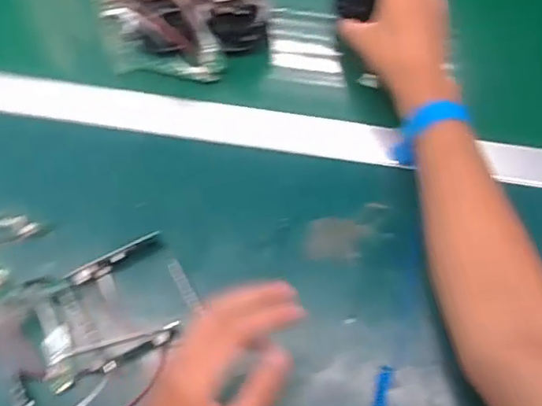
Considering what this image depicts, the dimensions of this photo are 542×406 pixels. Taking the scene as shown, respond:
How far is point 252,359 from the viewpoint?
1.207 ft

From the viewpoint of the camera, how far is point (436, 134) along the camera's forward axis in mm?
486

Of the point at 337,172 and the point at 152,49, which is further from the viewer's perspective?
the point at 152,49

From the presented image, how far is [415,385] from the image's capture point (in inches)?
18.32

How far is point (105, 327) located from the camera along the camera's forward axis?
0.504 meters

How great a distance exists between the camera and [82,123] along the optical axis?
2.019ft

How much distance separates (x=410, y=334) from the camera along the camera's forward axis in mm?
482

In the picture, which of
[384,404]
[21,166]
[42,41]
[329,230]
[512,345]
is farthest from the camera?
[42,41]

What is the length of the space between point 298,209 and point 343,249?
0.180ft

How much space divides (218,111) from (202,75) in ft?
0.166

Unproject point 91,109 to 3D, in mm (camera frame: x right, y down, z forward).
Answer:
(-180, -94, 623)

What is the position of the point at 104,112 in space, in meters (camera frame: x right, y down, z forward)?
(-0.167, -0.091, 0.619)

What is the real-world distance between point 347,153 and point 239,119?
11.2 cm

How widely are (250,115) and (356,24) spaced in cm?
13.3

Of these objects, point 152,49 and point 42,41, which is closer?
point 152,49

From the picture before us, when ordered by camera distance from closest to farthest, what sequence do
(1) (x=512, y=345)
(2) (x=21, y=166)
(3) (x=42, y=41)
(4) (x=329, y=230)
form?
(1) (x=512, y=345), (4) (x=329, y=230), (2) (x=21, y=166), (3) (x=42, y=41)

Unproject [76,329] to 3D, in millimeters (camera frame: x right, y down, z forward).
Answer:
(-159, 104, 501)

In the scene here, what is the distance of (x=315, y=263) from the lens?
51.5 centimetres

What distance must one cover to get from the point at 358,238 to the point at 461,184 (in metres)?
0.098

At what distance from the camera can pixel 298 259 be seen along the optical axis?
1.702 ft

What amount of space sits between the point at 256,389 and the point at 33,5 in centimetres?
100.7

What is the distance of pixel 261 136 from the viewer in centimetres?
58.1

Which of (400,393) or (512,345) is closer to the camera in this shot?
(512,345)
